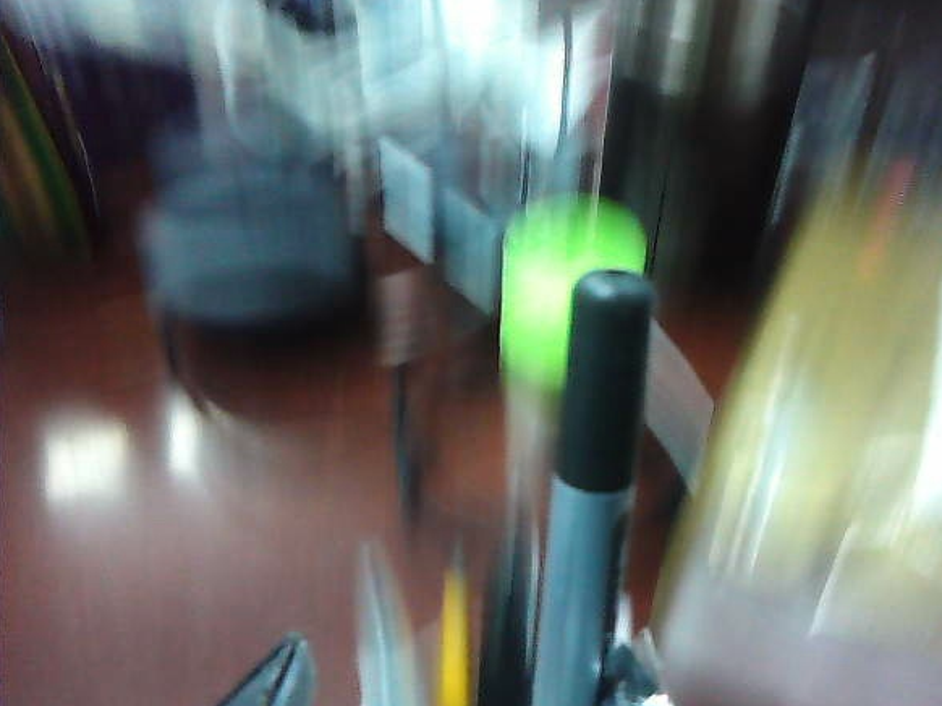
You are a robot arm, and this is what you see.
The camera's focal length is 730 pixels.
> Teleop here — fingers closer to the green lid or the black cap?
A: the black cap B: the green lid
A
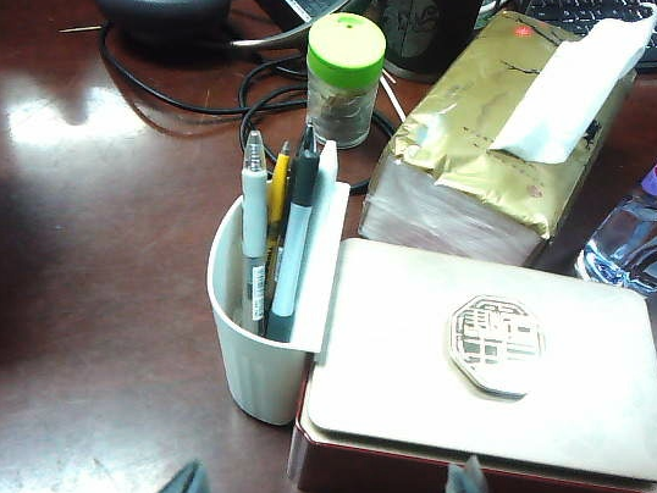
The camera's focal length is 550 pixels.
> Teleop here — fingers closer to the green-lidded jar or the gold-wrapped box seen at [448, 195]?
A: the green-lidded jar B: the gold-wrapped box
B
